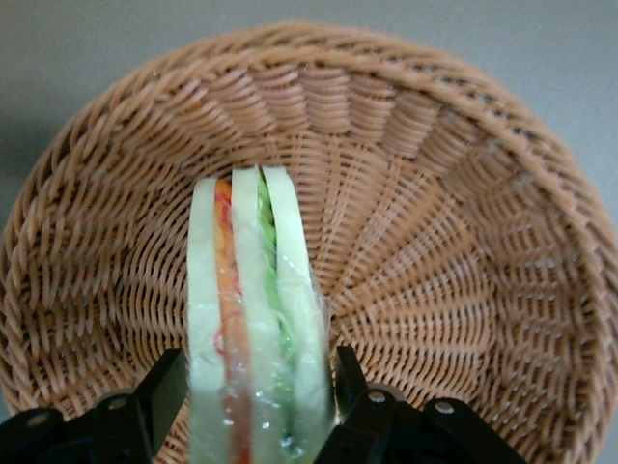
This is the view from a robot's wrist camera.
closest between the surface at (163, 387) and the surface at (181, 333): surface at (163, 387)
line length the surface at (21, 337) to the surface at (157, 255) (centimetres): 7.2
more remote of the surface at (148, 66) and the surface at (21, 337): surface at (21, 337)
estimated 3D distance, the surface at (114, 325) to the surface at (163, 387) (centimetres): 11.0
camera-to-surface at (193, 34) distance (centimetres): 19.9
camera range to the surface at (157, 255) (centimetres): 21.1
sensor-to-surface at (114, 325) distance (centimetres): 21.9
